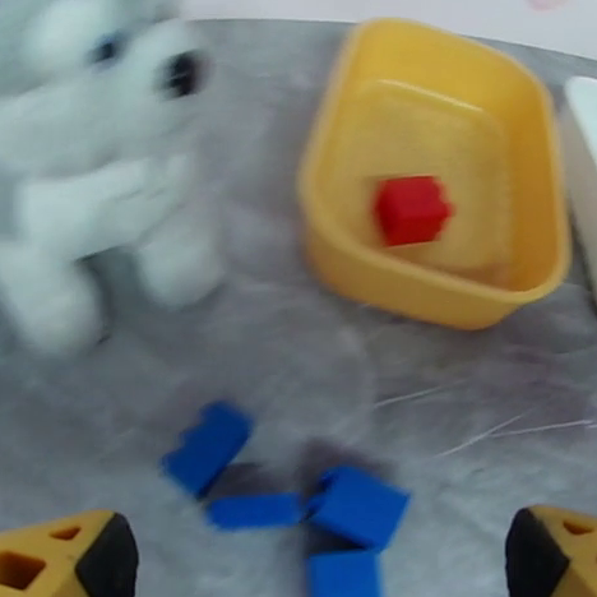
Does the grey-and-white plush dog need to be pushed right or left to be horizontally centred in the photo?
right
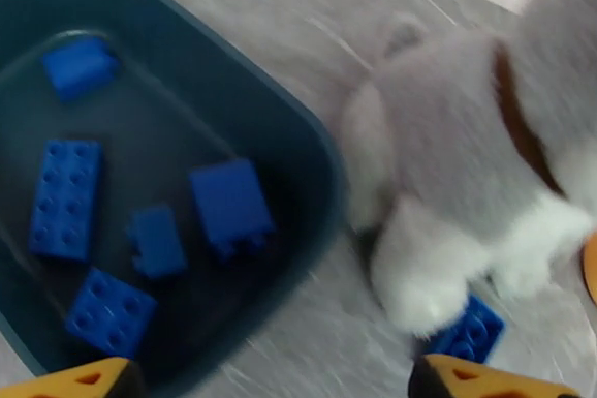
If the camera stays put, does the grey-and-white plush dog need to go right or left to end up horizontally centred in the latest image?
left
